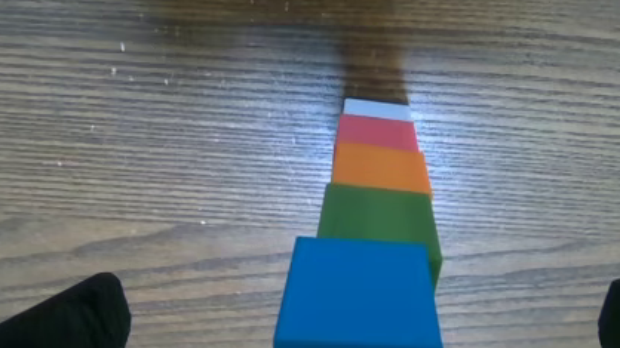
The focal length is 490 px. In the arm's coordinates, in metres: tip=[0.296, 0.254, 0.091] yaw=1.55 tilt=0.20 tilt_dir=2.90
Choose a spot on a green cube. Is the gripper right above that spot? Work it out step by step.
Green cube: pixel (365, 213)
Going straight down, the gripper lands at: (366, 298)
Error right in the image ≈ -0.001 m
Error up in the image ≈ 0.003 m
Image right, in the arm's axes = (cos(yaw), sin(yaw)) = (cos(1.55), sin(1.55)) = (0.021, 1.000)
Image up, in the arm's axes = (-sin(yaw), cos(yaw)) = (-1.000, 0.021)
Move = error right × image right + error up × image up = -0.001 × (0.021, 1.000) + 0.003 × (-1.000, 0.021) = (-0.003, -0.001) m
Goal = tip + move = (0.296, 0.254) + (-0.003, -0.001) = (0.293, 0.253) m
Length of the move = √((-0.003)² + (-0.001)²) = 0.003 m
Lined up (within 0.02 m)? 0.003 < 0.02, so yes
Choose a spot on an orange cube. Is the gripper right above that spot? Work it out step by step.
Orange cube: pixel (371, 166)
Going straight down, the gripper lands at: (366, 298)
Error right in the image ≈ 0.001 m
Error up in the image ≈ 0.006 m
Image right, in the arm's axes = (cos(yaw), sin(yaw)) = (cos(1.55), sin(1.55)) = (0.021, 1.000)
Image up, in the arm's axes = (-sin(yaw), cos(yaw)) = (-1.000, 0.021)
Move = error right × image right + error up × image up = 0.001 × (0.021, 1.000) + 0.006 × (-1.000, 0.021) = (-0.006, 0.001) m
Goal = tip + move = (0.296, 0.254) + (-0.006, 0.001) = (0.290, 0.255) m
Length of the move = √((-0.006)² + 0.001²) = 0.006 m
Lined up (within 0.02 m)? 0.006 < 0.02, so yes
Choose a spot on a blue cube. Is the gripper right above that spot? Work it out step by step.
Blue cube: pixel (358, 339)
Going straight down, the gripper lands at: (366, 298)
Error right in the image ≈ -0.001 m
Error up in the image ≈ 0.002 m
Image right, in the arm's axes = (cos(yaw), sin(yaw)) = (cos(1.55), sin(1.55)) = (0.021, 1.000)
Image up, in the arm's axes = (-sin(yaw), cos(yaw)) = (-1.000, 0.021)
Move = error right × image right + error up × image up = -0.001 × (0.021, 1.000) + 0.002 × (-1.000, 0.021) = (-0.002, -0.001) m
Goal = tip + move = (0.296, 0.254) + (-0.002, -0.001) = (0.294, 0.253) m
Length of the move = √((-0.002)² + (-0.001)²) = 0.002 m
Lined up (within 0.02 m)? 0.002 < 0.02, so yes
